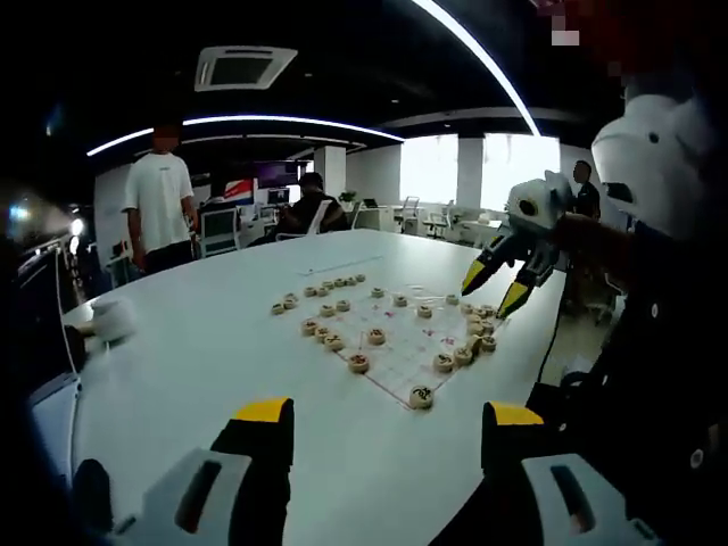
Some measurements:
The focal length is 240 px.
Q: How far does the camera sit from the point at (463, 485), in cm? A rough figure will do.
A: Estimated at 14 cm.
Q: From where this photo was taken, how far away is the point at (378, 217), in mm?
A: Its depth is about 3978 mm.
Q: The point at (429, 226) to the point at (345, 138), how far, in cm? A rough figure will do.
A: I get 300 cm.
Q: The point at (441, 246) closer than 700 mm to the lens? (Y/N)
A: N
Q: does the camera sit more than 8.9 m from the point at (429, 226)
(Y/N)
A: N
